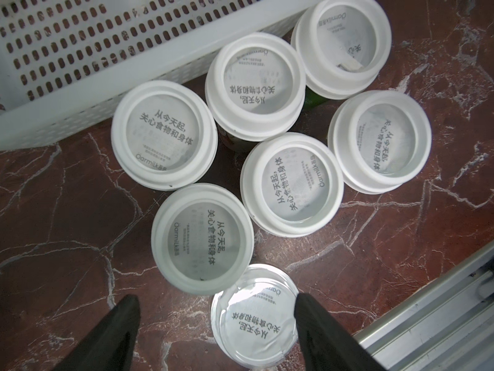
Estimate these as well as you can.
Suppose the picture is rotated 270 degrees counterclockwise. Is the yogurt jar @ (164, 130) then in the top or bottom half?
top
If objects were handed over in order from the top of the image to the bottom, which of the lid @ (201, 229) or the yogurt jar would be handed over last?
the lid
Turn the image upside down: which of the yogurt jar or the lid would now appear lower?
the yogurt jar
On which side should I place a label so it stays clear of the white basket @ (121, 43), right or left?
right
